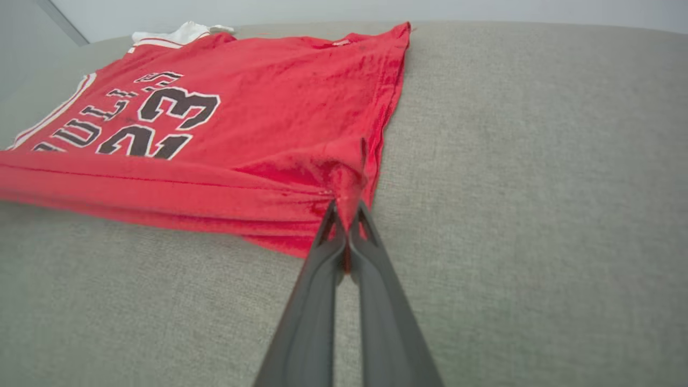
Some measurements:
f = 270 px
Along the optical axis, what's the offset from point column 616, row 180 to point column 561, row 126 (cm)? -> around 2.9cm
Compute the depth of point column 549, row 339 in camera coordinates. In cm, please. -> around 13.0cm
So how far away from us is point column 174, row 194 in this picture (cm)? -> around 17.5cm
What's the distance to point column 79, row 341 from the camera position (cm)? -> around 17.1cm
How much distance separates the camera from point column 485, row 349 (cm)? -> around 13.3cm
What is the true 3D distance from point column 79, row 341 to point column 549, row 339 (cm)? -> around 29.3cm
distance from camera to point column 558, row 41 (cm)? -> around 26.3cm
